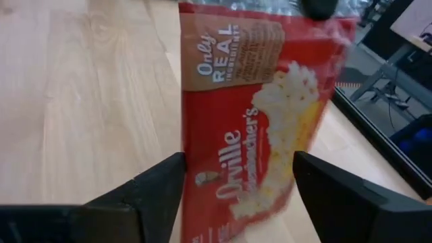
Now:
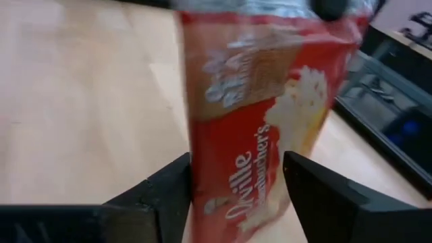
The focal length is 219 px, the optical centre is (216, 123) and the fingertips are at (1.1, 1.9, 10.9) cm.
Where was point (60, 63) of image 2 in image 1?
[85, 46]
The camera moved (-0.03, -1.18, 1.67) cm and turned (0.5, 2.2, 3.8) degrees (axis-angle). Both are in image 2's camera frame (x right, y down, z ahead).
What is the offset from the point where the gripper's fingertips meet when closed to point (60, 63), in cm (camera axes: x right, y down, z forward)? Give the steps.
Same point in image 1: (85, 46)
Lens distortion: small
Without the rotation = (85, 46) rotated by (-0.5, -2.2, -3.8) degrees = (69, 56)
Shift in x = 69 − 60 = 9 px, too small to triangulate
Depth ≈ 24.7 cm
Right of the camera ≈ -17.9 cm
Down from the camera ≈ -6.9 cm
From the fingertips = (right, down, depth) − fingertips = (-17.9, -6.9, 24.7) − (1.1, 1.9, 10.9) = (-19.0, -8.8, 13.8) cm
Between the fingers? no
